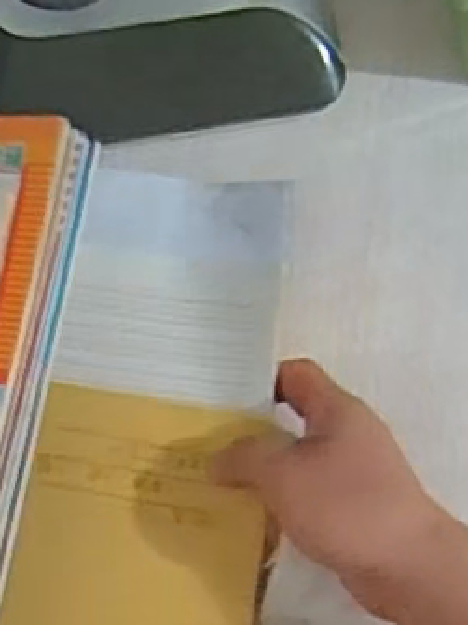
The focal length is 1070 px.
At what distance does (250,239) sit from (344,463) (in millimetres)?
117

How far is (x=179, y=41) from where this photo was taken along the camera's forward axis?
1.655ft

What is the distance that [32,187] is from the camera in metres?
0.394

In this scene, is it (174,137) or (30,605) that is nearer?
(30,605)

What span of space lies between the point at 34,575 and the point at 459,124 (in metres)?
0.290

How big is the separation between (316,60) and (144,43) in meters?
0.079

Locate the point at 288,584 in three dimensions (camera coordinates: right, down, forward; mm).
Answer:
(22, 112, 434)

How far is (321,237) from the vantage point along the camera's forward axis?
50.5 cm

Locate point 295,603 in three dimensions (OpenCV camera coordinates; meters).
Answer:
(0.025, 0.121, 0.435)

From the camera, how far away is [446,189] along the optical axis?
51.8 cm

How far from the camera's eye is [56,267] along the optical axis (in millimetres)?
407

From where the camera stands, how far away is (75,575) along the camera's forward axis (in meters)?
0.465

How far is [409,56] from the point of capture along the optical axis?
520mm

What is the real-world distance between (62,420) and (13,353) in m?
0.096

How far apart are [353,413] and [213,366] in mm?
72

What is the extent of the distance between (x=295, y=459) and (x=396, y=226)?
0.478 ft

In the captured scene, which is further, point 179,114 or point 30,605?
point 179,114

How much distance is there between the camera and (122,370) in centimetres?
47.5

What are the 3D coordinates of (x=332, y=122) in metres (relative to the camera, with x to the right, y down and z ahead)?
(0.047, -0.090, 0.512)

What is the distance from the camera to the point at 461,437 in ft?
1.626
